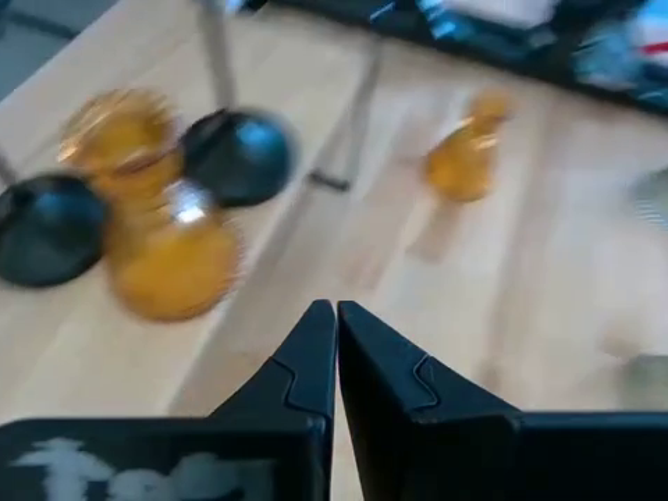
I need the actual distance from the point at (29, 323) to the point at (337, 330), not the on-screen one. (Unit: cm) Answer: I'd say 18.0 centimetres.
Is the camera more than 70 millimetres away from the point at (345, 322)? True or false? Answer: true
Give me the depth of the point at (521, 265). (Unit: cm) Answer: Close to 40.8 centimetres.
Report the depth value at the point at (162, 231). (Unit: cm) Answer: About 17.5 centimetres from the camera.
